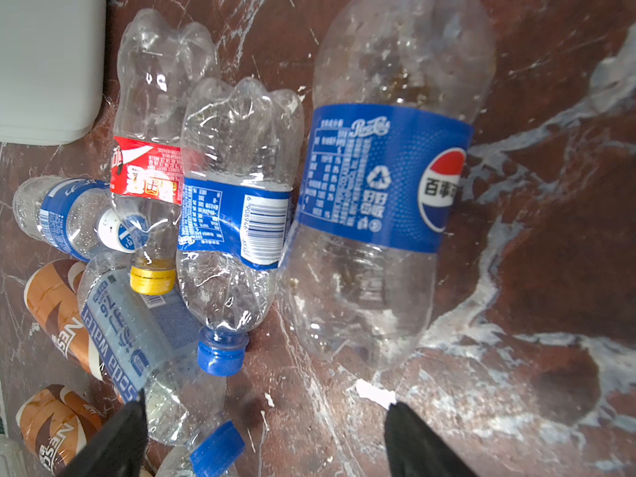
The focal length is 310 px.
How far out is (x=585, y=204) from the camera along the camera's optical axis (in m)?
0.134

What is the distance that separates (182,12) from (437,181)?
22.5 centimetres

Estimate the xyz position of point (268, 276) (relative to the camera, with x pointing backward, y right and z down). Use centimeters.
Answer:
(-16.8, -2.8, 1.9)

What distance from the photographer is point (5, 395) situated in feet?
1.555

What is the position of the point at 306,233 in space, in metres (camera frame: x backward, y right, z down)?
(-0.120, -0.005, -0.002)

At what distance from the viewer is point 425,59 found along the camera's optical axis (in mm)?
109

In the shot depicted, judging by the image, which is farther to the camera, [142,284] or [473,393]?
[142,284]

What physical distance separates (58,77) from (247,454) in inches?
12.38

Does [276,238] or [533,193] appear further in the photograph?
[276,238]

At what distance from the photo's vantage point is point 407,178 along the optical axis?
4.27 inches

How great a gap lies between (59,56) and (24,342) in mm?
424

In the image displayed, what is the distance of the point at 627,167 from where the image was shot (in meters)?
0.129

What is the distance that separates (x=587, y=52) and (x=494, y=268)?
0.258 feet

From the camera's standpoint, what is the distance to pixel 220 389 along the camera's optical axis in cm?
19.9

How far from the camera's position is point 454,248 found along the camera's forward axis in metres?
0.153

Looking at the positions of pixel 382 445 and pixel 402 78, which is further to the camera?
pixel 382 445

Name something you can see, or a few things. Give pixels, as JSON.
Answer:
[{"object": "red-labelled clear bottle", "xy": [145, 172]}]

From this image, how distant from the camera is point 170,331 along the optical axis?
198 mm
